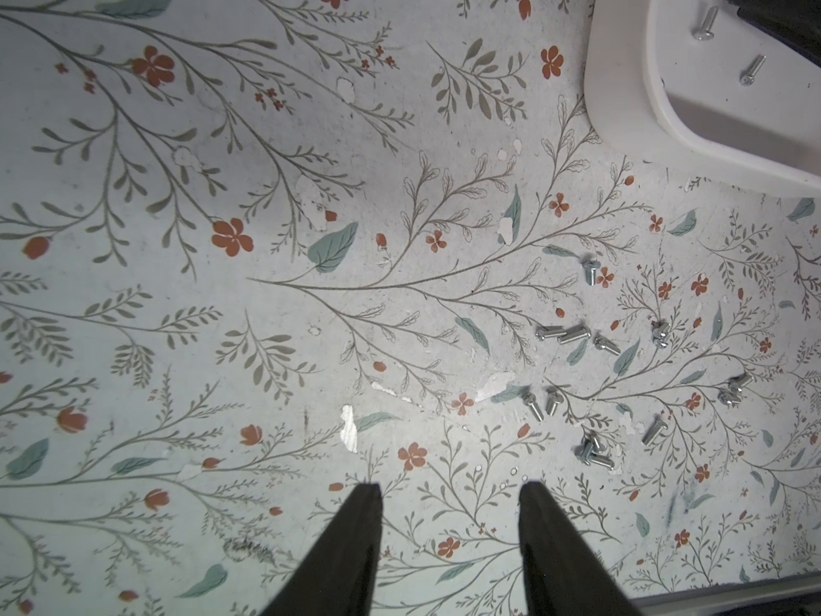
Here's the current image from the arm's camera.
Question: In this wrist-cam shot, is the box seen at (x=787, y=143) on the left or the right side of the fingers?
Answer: right

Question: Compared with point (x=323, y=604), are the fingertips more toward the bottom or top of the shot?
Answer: top

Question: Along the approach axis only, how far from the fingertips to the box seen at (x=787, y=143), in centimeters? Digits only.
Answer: 23

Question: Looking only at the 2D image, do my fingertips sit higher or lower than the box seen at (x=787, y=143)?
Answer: lower

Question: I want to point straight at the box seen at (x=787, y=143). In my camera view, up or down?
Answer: up

